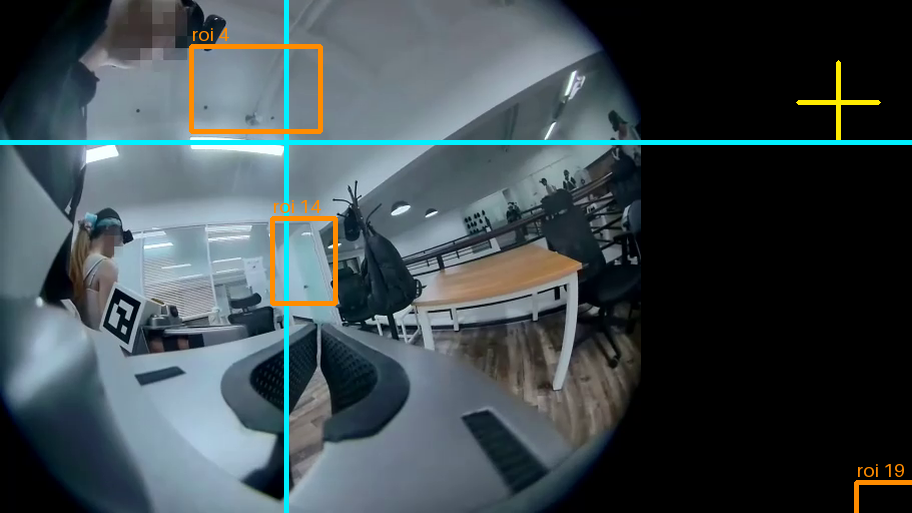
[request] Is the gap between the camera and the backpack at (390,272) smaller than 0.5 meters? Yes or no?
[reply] No.
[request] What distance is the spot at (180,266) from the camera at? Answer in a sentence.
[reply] As far as I can tell, the spot at (180,266) is 1.81 meters from the camera.
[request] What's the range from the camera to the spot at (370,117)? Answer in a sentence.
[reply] The distance between the lens and the spot at (370,117) is 1.90 meters.
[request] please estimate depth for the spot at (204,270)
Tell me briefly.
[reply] The depth of the spot at (204,270) is 1.94 meters.
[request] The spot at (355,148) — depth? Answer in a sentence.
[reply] In this image, the depth of the spot at (355,148) is roughly 2.27 meters.
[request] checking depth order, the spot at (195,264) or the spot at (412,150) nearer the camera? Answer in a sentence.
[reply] Comparing the spot at (195,264) with the spot at (412,150), the nearer to the camera is the spot at (412,150).
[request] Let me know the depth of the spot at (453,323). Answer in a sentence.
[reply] Along the camera's viewing axis, the spot at (453,323) is 1.42 meters out.
